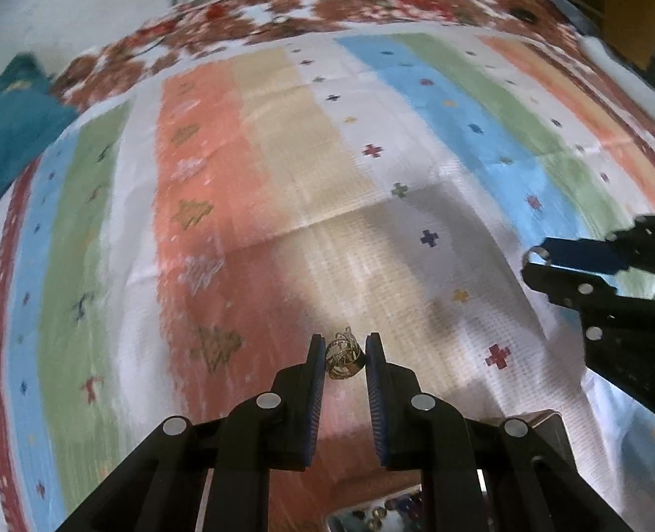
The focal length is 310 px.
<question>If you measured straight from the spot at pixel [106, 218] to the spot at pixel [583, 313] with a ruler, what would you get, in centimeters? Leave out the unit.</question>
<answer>40.7</answer>
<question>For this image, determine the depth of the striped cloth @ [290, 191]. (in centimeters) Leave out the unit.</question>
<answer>27.7</answer>
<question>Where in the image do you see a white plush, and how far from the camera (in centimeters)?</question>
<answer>no white plush in view</answer>
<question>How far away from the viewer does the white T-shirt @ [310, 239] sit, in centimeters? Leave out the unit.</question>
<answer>not in the image</answer>
